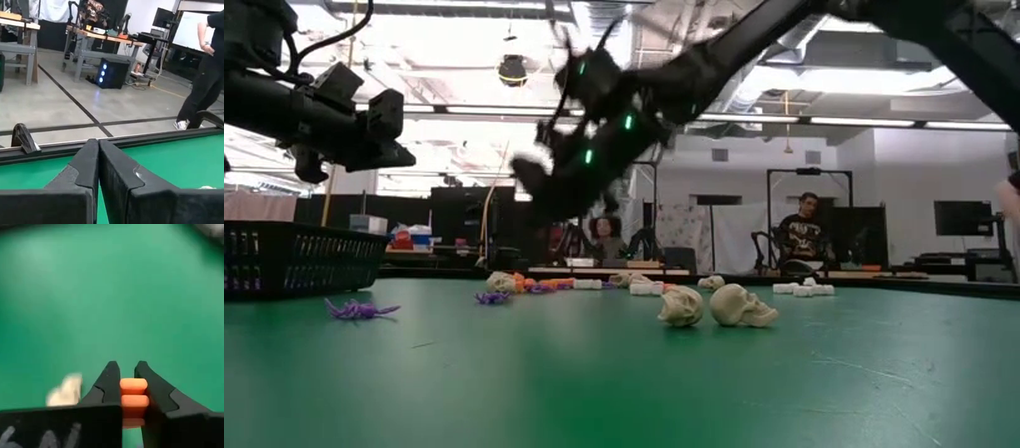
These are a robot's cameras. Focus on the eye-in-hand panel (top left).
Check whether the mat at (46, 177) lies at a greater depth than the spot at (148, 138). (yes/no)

No

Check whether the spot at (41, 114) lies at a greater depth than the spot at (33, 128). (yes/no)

Yes

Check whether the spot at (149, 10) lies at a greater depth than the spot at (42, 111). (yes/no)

Yes

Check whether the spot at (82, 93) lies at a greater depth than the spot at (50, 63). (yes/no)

No

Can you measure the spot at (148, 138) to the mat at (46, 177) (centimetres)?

About 27 cm

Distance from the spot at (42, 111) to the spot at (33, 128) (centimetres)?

About 37 cm

